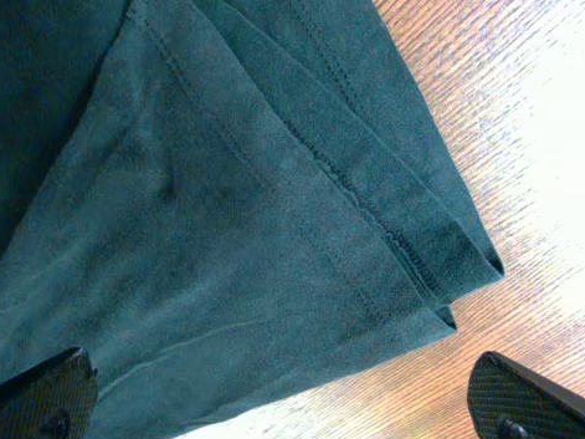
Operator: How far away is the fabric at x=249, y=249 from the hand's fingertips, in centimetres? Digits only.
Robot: 10.0
